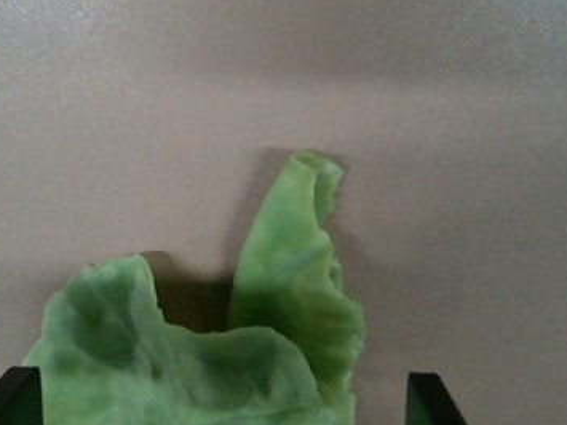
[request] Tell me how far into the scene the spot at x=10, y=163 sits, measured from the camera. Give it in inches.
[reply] It's 6.6 in away.
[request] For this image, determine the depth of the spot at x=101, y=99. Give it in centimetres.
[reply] 16.2 cm.
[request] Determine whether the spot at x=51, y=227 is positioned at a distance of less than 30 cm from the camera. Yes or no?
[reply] Yes
